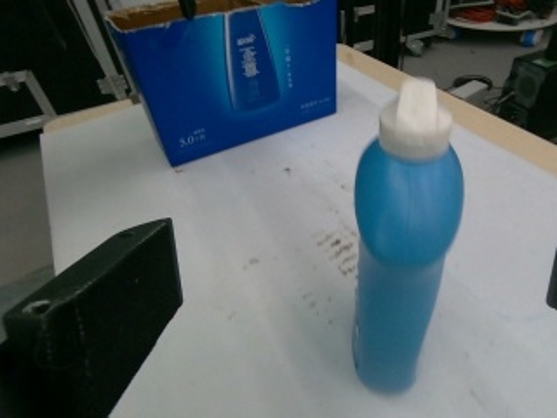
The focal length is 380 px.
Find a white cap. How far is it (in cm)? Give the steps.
Position in the image: (415, 119)
Opposite edges: (416, 79), (416, 159)
Size in pixels = 159 - 79 = 80 px
Actual size: about 3.3 cm
Distance = focal length * actual size / size in pixels = 380 * 3.3 / 80 = 15.7 cm
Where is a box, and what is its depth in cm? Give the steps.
Position in the image: (232, 70)
Opposite edges: (139, 90), (334, 25)
Size in pixels = sqrt((334 - 139)^2 + (90 - 25)^2) = 206 px
Actual size: about 24.6 cm
Distance = focal length * actual size / size in pixels = 380 * 24.6 / 206 = 45.4 cm
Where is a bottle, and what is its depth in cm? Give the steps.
Position in the image: (409, 187)
Opposite edges: (360, 234), (452, 235)
Size in pixels = sqrt((452 - 360)^2 + (235 - 234)^2) = 92 px
Actual size: about 4.0 cm
Distance = focal length * actual size / size in pixels = 380 * 4.0 / 92 = 16.5 cm
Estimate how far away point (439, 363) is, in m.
0.28
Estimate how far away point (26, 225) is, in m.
1.38
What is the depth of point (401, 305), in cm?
19.0
